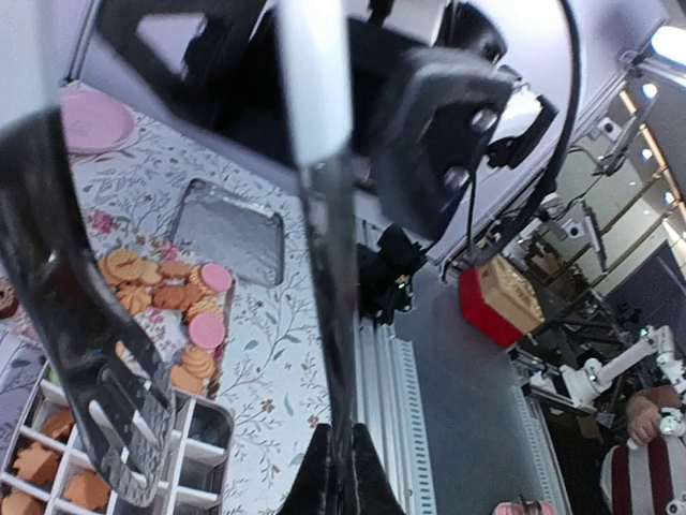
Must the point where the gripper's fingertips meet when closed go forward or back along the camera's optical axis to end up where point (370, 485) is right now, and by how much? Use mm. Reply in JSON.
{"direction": "back", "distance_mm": 31}

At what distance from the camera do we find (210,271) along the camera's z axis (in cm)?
46.0

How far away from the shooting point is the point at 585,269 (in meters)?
4.668

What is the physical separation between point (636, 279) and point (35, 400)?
4218mm

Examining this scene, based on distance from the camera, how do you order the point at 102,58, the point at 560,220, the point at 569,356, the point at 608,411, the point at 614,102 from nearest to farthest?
the point at 102,58 → the point at 614,102 → the point at 560,220 → the point at 608,411 → the point at 569,356

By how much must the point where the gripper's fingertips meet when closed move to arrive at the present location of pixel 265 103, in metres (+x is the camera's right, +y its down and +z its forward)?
(-0.032, -0.114, 0.049)

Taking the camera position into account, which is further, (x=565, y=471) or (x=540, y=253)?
(x=540, y=253)

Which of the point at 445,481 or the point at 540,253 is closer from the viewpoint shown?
the point at 445,481

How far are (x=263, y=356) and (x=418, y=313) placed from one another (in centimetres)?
38.5

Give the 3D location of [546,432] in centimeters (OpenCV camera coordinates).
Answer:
(49.0, 42.8, 70.2)

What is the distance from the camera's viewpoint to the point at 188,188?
0.573 m

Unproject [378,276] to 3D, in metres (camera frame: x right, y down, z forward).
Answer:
(0.071, 0.043, 0.663)

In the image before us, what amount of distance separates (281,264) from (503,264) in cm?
61.4

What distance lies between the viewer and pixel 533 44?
60.3cm

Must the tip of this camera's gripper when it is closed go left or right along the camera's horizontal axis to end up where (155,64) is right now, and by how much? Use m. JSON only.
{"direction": "left", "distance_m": 0.064}

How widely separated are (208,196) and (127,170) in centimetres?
14.9

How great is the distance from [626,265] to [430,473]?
536.4 centimetres

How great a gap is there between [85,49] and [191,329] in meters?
0.677

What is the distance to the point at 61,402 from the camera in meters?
0.234

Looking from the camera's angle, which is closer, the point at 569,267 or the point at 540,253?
the point at 569,267

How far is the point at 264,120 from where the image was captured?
14.0cm

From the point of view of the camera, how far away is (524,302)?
0.808 meters

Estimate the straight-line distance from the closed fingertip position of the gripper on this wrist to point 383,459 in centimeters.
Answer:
41.0

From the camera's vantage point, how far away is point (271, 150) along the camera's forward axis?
141 mm

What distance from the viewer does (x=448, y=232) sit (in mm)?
905

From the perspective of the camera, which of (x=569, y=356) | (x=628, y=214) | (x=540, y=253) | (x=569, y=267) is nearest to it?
(x=569, y=356)

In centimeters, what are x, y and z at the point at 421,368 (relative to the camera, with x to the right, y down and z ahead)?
(14.5, 20.4, 61.2)
